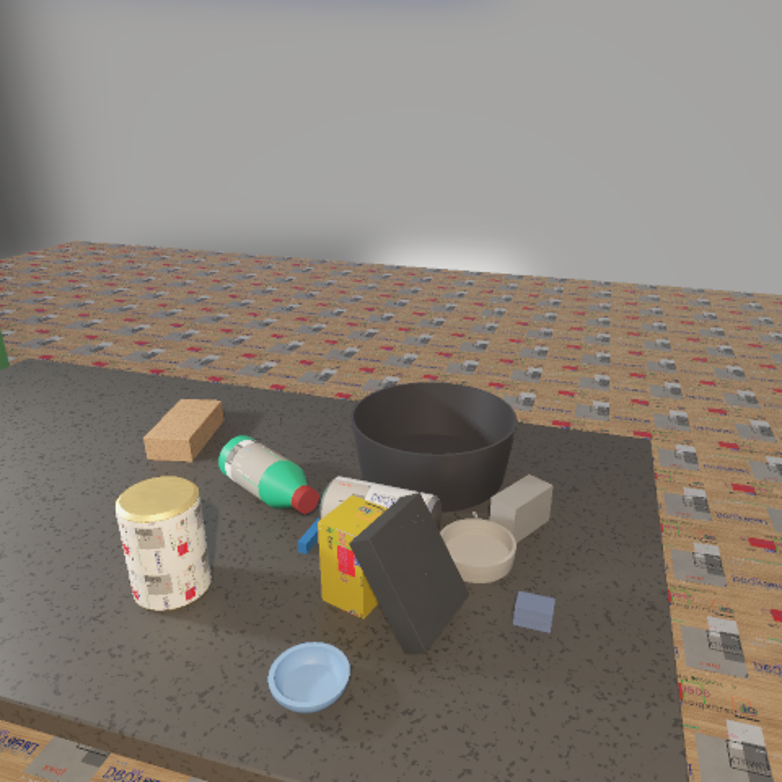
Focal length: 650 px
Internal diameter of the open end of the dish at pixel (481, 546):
75 mm
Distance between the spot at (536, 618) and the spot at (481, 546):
124 mm
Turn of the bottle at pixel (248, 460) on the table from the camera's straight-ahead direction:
44°
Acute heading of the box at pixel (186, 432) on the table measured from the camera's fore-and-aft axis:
6°
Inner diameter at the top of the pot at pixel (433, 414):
205 mm
